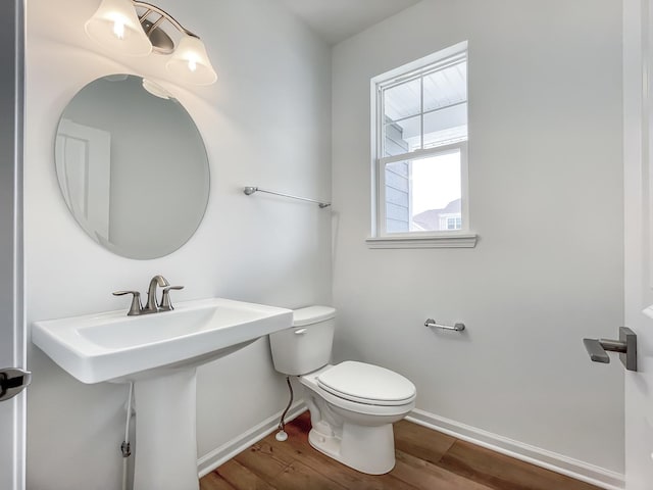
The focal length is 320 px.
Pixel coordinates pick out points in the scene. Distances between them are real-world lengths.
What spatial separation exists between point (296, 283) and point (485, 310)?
1.08m

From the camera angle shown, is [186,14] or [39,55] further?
[186,14]

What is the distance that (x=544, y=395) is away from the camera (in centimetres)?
152

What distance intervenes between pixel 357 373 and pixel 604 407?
1.09m

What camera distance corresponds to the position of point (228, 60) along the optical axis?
5.31ft

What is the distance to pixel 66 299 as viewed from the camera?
43.2 inches

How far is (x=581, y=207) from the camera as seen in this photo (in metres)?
1.44

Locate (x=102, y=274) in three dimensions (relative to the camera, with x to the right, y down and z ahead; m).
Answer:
(-0.84, 0.11, 1.18)

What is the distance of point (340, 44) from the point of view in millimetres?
2260

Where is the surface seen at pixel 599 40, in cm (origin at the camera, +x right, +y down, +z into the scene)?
(120, -90, 140)

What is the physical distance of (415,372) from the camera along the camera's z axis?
75.3 inches

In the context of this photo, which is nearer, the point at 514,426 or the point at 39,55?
the point at 39,55

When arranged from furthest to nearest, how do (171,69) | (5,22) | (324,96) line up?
(324,96) > (171,69) > (5,22)

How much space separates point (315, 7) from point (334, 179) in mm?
1045

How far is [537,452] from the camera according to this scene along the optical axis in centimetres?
154

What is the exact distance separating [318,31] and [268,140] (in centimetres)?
95

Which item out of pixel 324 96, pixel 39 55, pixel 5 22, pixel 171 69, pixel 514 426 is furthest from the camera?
pixel 324 96

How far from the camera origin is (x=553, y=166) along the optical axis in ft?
4.92

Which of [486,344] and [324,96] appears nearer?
[486,344]

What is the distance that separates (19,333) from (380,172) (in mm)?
1966

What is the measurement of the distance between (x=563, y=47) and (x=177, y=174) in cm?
188

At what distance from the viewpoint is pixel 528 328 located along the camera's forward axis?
156 centimetres

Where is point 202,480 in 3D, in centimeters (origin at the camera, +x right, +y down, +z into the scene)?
(-56, 107, 144)
